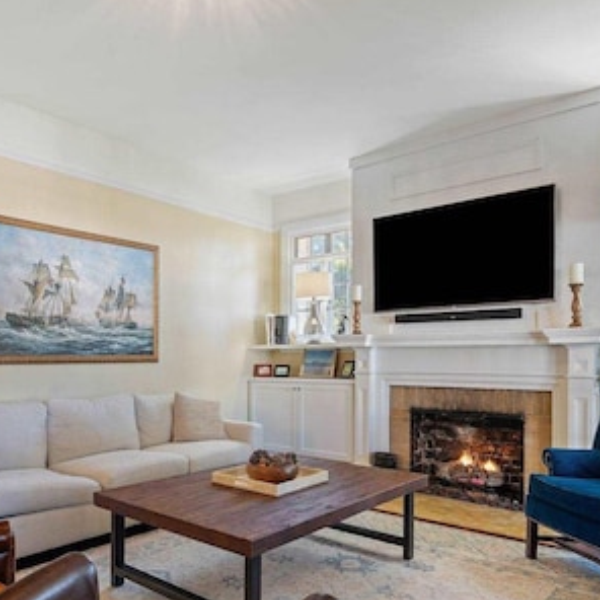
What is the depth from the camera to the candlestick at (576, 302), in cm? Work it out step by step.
Edges: (575, 283), (575, 328)
True size across the view ≈ 30.5 cm
Size in the image = 328 - 283 = 45 px
Focal length ≈ 570 px
Distance from the camera = focal length × true size / size in the image = 570 × 30.5 / 45 = 386.3 cm
